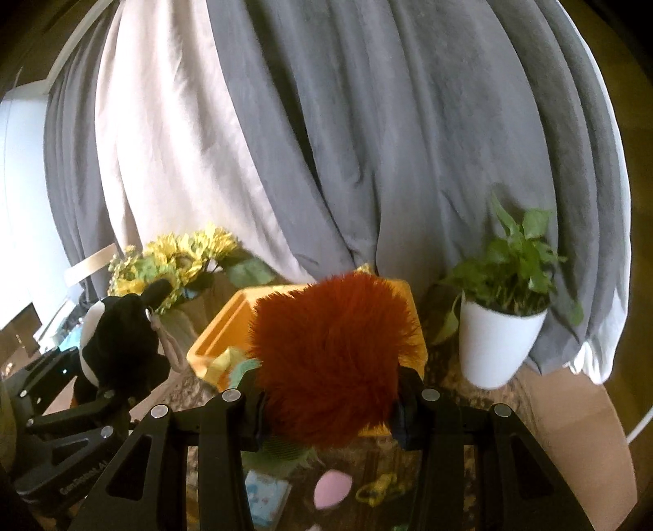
In this photo, of the spot at pixel (234, 323) and the spot at pixel (283, 316), the one closer to the camera is the spot at pixel (283, 316).
The nearer to the camera, of the spot at pixel (438, 168) and the spot at pixel (523, 418), is the spot at pixel (523, 418).
The spot at pixel (441, 83) lies at roughly 28.4 cm from the camera.
Measured from the camera, the spot at pixel (212, 213) is 47.0 cm away.
The spot at pixel (425, 151) sits 31.7 cm from the camera.
In the real scene, the spot at pixel (441, 83) and the spot at pixel (438, 168) are separated by 15.5 cm, point to point.
